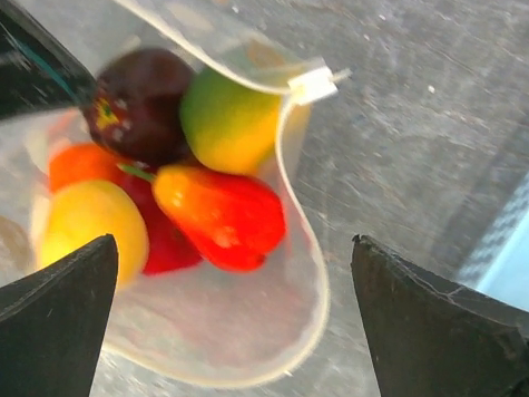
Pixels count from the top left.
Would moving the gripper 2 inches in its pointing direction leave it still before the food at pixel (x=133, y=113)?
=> Yes
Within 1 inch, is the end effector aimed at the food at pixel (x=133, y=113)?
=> No
